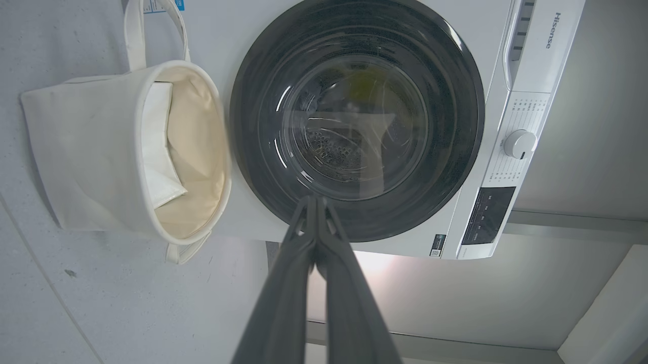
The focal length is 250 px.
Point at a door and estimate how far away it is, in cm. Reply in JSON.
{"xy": [354, 30], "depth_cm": 42.4}
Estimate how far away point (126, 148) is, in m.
0.311
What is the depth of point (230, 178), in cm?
56.5
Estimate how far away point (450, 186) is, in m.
0.495
